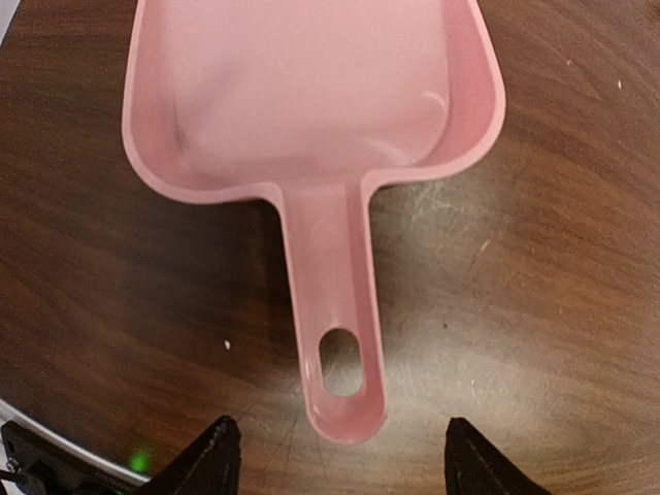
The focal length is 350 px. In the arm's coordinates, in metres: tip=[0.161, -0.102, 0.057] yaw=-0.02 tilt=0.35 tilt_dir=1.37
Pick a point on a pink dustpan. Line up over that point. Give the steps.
Pink dustpan: at (309, 113)
Where the gripper would land: (341, 430)
Error right in the image ~ -0.010 m
Error up in the image ~ 0.107 m
Image right, in the arm's axes = (cos(yaw), sin(yaw)) = (cos(-0.02), sin(-0.02)) = (1.000, -0.020)
Image up, in the arm's axes = (-sin(yaw), cos(yaw)) = (0.020, 1.000)
Move = error right * image right + error up * image up = -0.010 * (1.000, -0.020) + 0.107 * (0.020, 1.000) = (-0.008, 0.107) m
Target = tip + move = (0.161, -0.102) + (-0.008, 0.107) = (0.153, 0.005) m
Length of the move = sqrt((-0.008)**2 + 0.107**2) = 0.107 m
Lined up to begin with (within 0.02 m)? 0.107 >= 0.02, so no
